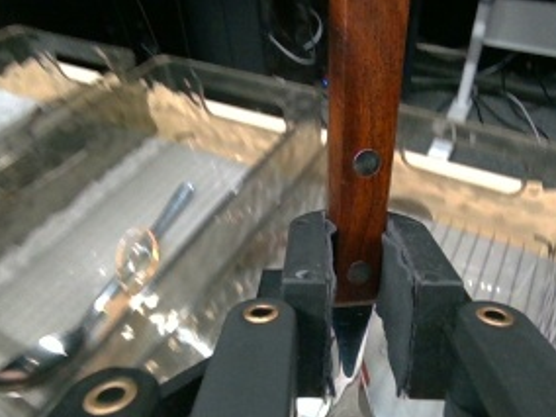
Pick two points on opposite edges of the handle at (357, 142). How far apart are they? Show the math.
True span ≈ 1.3 cm
Edges: (330, 142), (395, 143)
Span in pixels = √((395 − 330)² + (143 − 142)²) = 65 px
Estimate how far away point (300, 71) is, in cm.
157.7
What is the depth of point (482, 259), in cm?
28.6
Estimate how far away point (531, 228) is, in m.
0.287
